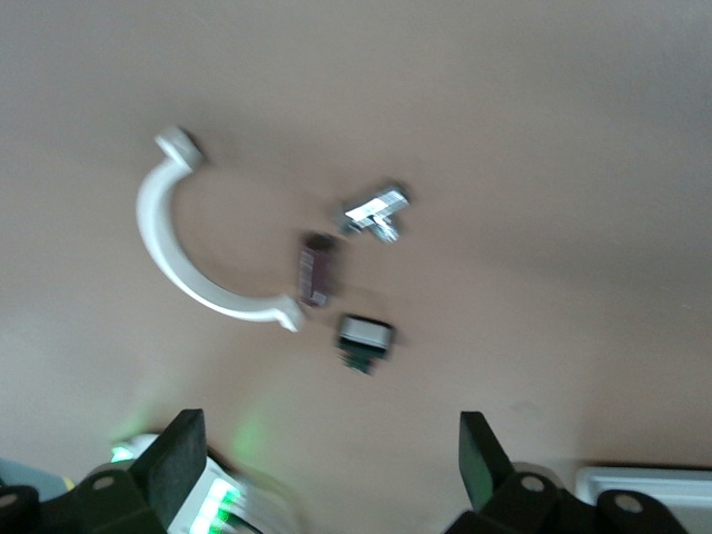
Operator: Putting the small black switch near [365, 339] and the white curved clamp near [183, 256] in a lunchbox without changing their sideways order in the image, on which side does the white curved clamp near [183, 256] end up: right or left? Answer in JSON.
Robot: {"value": "left"}
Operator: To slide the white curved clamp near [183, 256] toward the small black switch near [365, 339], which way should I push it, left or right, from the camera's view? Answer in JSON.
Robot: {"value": "right"}
